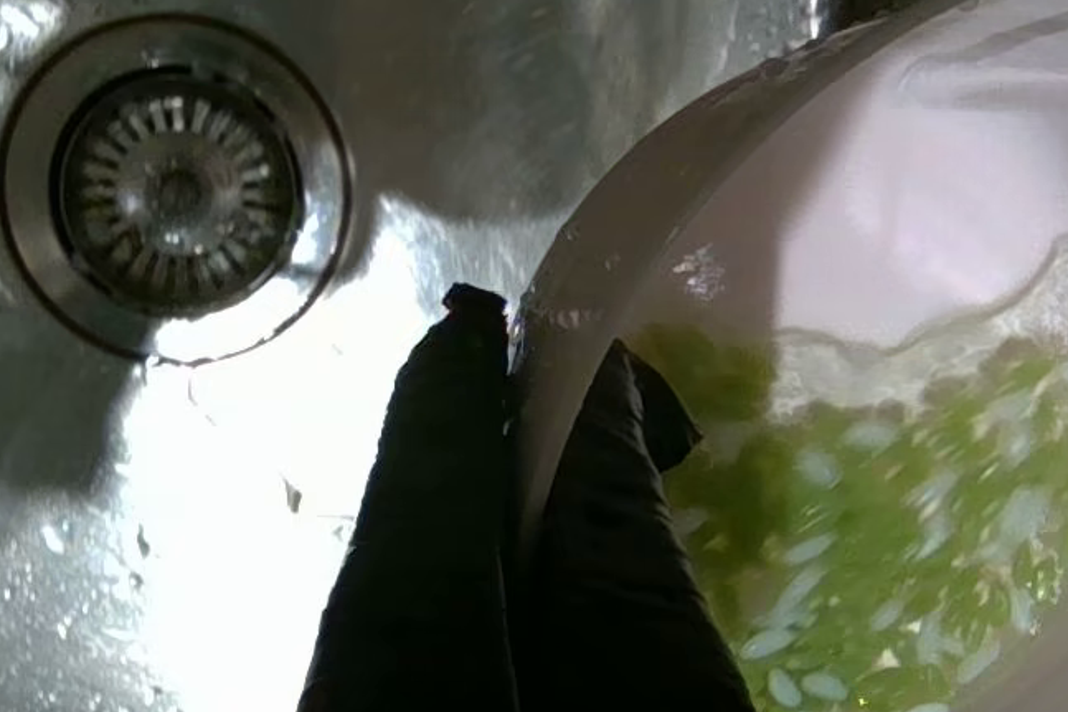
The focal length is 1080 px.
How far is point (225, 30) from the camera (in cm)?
35.0
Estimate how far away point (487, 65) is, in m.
0.366
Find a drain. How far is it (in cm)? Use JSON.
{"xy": [172, 159], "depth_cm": 36.1}
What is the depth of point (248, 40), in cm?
35.2
